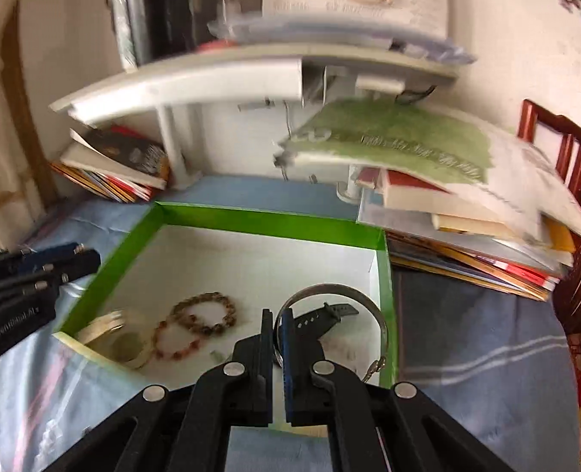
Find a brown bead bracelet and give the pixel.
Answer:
(205, 312)

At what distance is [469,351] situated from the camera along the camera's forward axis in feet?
0.685

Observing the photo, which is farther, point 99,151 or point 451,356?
point 99,151

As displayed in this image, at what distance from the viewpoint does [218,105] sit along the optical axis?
454 millimetres

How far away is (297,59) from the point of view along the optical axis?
5.75 inches

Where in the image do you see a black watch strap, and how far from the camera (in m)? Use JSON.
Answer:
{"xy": [325, 319], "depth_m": 0.229}

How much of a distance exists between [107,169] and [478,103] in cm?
68.0

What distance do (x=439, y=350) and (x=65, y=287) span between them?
489 mm

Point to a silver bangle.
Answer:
(338, 291)

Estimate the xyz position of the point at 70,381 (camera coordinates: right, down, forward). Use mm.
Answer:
(-238, 155, 176)

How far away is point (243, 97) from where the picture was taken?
0.557ft

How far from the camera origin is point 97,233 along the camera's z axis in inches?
14.66

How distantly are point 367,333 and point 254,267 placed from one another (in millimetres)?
146

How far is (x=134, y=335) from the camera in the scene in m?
0.195

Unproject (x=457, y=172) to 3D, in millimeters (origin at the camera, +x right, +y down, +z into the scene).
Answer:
(136, -53, 179)

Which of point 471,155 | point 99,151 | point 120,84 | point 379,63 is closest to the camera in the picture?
point 379,63

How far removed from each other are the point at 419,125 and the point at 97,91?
337mm

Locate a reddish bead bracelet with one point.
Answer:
(171, 342)

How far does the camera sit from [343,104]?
1.022 ft

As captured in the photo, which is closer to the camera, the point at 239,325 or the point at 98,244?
the point at 239,325

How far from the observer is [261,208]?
43.8 cm
